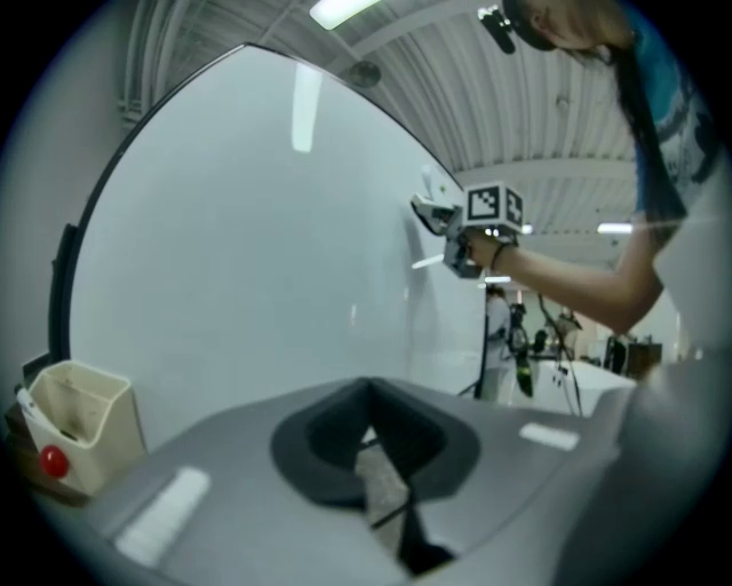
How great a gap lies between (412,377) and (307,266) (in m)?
0.339

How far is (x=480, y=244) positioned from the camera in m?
0.261

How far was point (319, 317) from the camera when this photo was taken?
25.6cm

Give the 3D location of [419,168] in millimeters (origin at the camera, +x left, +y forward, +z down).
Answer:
(-162, 467, -393)

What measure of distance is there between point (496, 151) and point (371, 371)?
2458 millimetres

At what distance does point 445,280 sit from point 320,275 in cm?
38.9

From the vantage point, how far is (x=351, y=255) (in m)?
0.298

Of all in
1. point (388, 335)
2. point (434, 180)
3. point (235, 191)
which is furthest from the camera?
point (434, 180)

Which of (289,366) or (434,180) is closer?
(289,366)

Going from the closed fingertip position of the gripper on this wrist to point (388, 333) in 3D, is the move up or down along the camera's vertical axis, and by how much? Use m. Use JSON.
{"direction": "down", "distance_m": 0.030}

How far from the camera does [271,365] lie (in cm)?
20.8

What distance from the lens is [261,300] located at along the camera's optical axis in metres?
0.207

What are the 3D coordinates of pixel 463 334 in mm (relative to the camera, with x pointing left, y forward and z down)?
(-349, 575, 155)

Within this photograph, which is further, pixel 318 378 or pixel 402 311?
pixel 402 311

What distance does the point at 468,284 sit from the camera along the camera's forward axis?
0.622 meters

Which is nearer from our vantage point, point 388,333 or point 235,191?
point 235,191

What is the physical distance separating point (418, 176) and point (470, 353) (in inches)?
26.67

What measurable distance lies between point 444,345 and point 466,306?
20.9 centimetres

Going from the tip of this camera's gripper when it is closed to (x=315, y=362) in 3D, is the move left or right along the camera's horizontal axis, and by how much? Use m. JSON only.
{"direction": "left", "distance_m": 0.089}

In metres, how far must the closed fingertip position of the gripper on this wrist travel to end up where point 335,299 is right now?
0.180

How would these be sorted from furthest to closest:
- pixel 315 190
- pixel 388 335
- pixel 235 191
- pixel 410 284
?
1. pixel 410 284
2. pixel 388 335
3. pixel 315 190
4. pixel 235 191

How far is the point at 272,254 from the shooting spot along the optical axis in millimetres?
218

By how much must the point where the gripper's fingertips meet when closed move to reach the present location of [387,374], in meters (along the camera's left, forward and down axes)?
(-0.031, 0.223, 0.116)

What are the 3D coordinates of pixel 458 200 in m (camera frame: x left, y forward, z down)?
(-0.385, 0.640, -0.393)

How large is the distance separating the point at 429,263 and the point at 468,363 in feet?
1.524

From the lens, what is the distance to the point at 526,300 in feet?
16.266

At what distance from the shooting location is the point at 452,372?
51.6 centimetres
